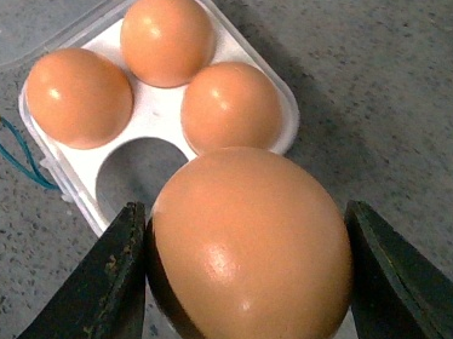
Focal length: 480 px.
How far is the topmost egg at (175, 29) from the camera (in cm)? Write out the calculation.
True size ≈ 4.1 cm
Edges: (130, 69), (201, 7)
Size in pixels = sqrt((201 - 130)^2 + (69 - 7)^2) = 94 px
Distance from the camera = focal length * true size / size in pixels = 480 * 4.1 / 94 = 20.9 cm
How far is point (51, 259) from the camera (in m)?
0.230
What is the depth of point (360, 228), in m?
0.089
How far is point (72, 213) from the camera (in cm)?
23.5
